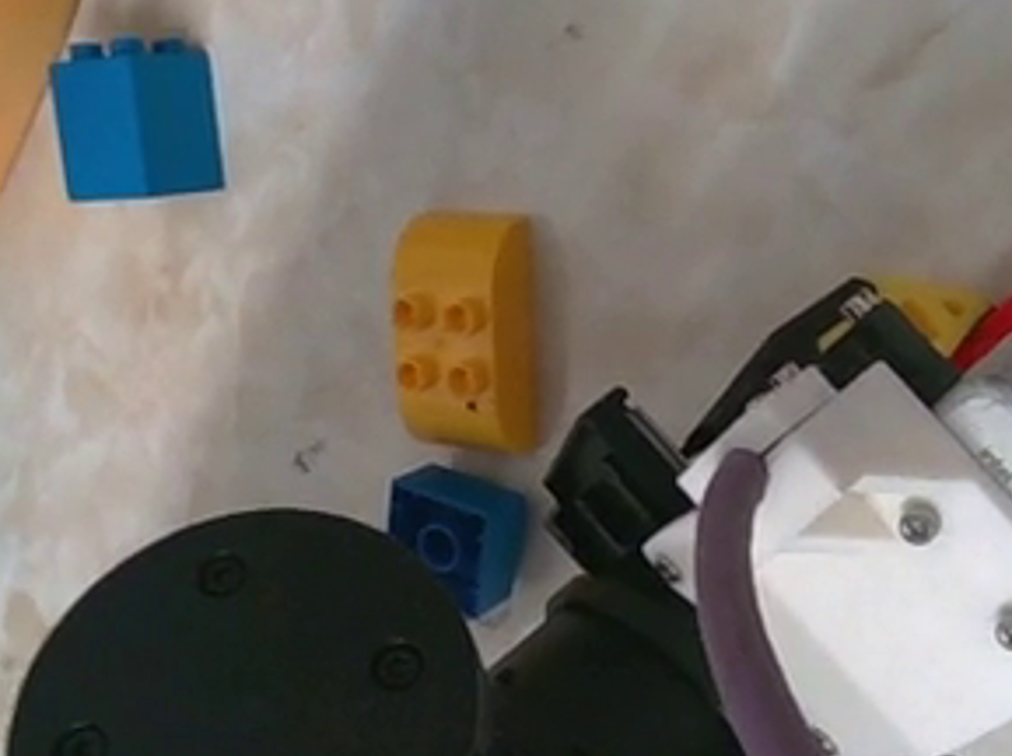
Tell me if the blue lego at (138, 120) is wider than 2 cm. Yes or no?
Yes.
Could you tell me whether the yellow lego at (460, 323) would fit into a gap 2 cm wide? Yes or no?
No.
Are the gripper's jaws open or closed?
The gripper is open, with a gap between its black fingers.
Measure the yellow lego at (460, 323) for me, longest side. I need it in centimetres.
About 6.0 cm.
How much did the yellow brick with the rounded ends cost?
Can't tell from the photo.
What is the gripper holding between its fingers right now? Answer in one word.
Nothing
